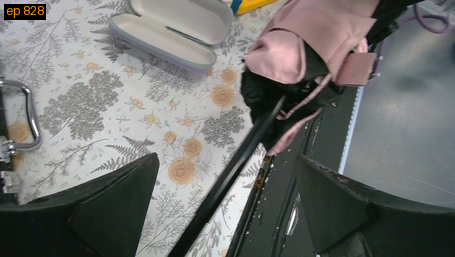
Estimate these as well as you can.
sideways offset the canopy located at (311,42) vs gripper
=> 5.2 cm right
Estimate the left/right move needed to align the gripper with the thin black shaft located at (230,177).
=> 0.4 cm right
